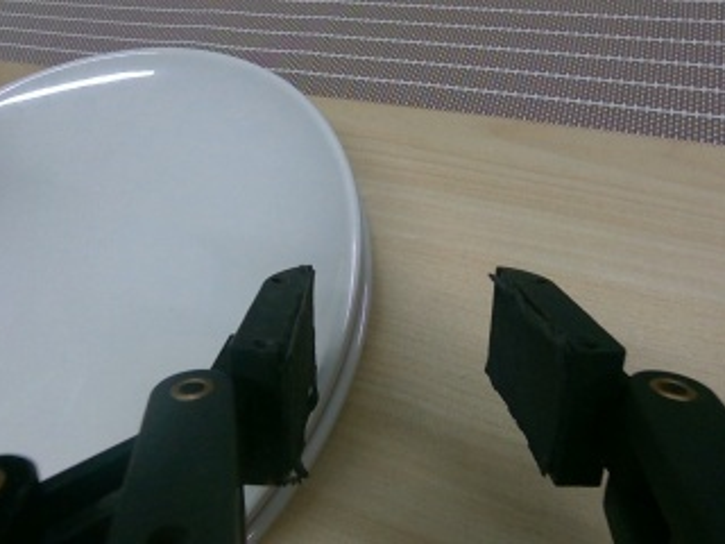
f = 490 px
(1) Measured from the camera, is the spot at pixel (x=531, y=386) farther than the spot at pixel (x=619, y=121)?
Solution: No
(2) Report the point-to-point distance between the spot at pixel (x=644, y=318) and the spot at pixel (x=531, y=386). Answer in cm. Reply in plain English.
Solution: Looks like 7.7 cm.
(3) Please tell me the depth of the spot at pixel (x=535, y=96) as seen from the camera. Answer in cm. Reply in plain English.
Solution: 18.3 cm.
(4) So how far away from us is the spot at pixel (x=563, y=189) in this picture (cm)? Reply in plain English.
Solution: Around 16.2 cm.
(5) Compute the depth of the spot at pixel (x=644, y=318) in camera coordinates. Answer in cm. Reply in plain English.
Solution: 13.7 cm, roughly.
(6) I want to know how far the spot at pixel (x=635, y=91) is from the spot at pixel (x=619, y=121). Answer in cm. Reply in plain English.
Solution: Around 1.6 cm, point to point.
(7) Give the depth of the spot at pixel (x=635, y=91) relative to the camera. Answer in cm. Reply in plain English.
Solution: It's roughly 17.6 cm from the lens.
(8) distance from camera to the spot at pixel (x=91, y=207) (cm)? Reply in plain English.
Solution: Maybe 18.3 cm.
